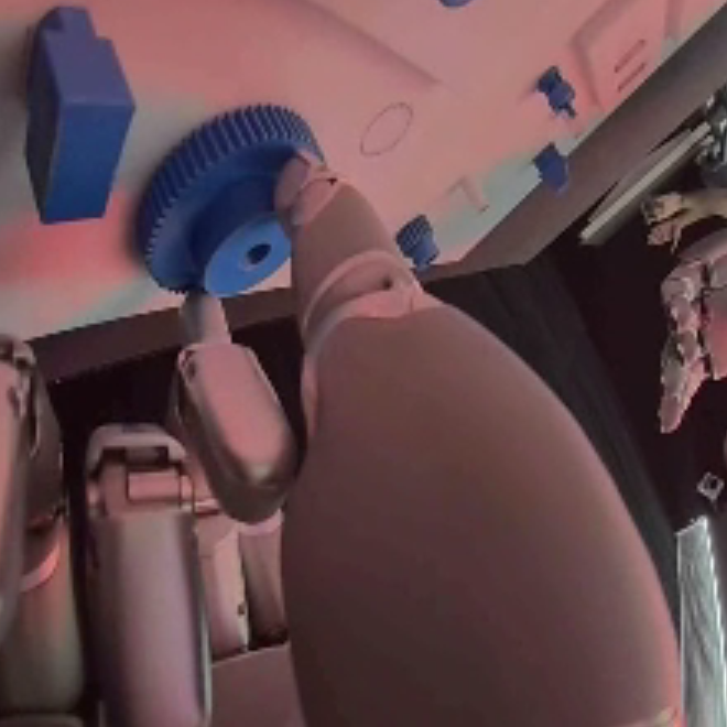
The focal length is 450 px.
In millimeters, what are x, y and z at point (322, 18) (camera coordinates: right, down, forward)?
(-9, -68, 97)

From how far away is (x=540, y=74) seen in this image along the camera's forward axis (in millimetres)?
190

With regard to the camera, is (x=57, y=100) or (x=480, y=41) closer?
(x=57, y=100)

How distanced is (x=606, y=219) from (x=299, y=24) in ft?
5.728

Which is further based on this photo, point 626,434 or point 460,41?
point 626,434

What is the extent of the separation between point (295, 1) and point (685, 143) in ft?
5.652

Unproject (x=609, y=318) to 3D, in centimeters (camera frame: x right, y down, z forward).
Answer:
(135.3, -20.2, 225.5)

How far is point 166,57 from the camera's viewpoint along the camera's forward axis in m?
0.080

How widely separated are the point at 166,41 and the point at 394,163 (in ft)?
0.389

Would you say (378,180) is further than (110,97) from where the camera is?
Yes

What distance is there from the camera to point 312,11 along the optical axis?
0.308 feet

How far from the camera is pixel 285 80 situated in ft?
0.354

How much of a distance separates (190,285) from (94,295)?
0.032m

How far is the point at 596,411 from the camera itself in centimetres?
186.7

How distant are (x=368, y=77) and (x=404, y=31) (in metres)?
0.028

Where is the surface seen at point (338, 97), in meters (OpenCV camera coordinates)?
(-0.007, -0.065, 0.127)

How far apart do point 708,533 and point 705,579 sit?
0.347 metres

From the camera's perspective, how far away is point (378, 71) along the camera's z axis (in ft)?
0.418

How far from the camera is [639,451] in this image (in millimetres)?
2276

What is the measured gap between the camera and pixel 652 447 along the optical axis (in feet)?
7.497

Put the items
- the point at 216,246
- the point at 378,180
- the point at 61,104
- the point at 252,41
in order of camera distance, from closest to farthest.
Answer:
the point at 61,104 → the point at 252,41 → the point at 216,246 → the point at 378,180

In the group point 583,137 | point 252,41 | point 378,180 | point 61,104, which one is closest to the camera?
point 61,104

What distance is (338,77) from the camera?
0.119m
